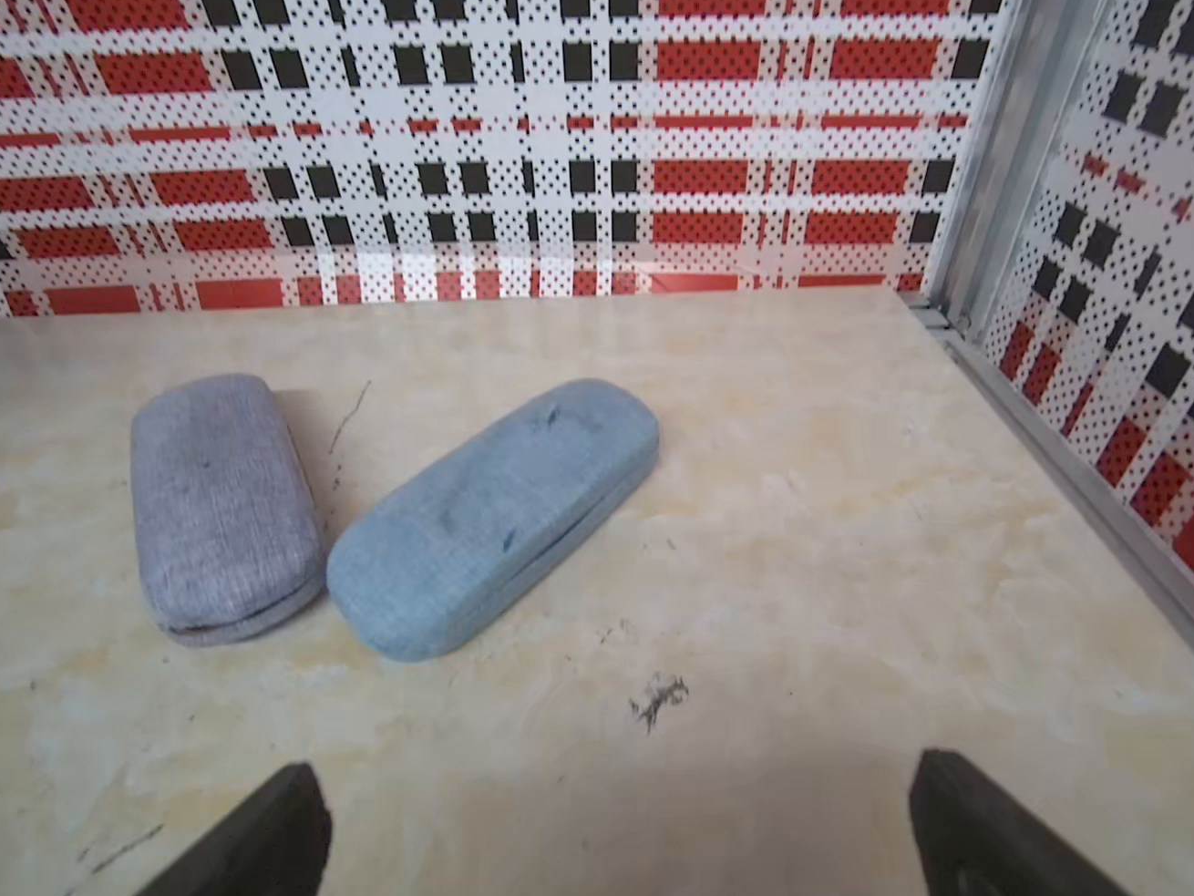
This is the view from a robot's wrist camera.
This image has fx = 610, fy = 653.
1. With the blue case at column 491, row 520 as the goal, is the required motion of the purple-grey case at column 221, row 510 to the left or to the right in the image?
Right.
2. Compared with 20 cm, is the blue case at column 491, row 520 narrower? Reply YES or NO.
YES.
